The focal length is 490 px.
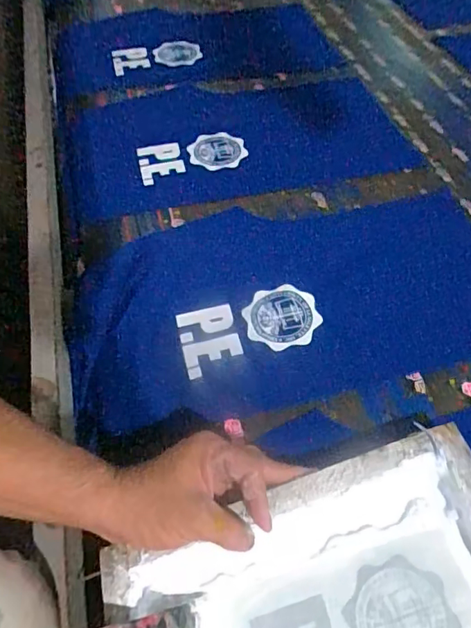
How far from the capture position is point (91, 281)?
623 millimetres

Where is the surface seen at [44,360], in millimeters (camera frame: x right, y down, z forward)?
(-212, 53, 582)

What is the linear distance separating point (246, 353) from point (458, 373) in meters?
0.236

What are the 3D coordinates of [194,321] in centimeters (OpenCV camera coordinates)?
(-4.5, 0.9, 58.1)

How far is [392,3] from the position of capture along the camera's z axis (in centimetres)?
102.3

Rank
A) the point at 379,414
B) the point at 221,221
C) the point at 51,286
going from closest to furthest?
the point at 379,414 < the point at 51,286 < the point at 221,221

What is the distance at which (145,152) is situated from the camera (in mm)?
782

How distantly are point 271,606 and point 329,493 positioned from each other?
0.331 feet

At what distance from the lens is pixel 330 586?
404mm

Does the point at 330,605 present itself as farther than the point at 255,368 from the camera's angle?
No

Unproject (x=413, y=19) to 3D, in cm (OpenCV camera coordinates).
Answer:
(40.6, -67.0, 107.8)

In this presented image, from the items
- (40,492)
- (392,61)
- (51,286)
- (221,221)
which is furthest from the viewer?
(392,61)

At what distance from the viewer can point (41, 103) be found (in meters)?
0.663

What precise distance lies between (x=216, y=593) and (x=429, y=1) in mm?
1178

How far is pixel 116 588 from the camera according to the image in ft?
1.248

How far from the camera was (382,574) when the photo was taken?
1.330 feet

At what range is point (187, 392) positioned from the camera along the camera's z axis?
53.1cm

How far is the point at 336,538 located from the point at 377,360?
19.6cm

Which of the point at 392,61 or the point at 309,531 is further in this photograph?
the point at 392,61

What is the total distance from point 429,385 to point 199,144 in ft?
1.658

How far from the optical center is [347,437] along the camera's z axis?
0.488 m

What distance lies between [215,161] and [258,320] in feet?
1.033
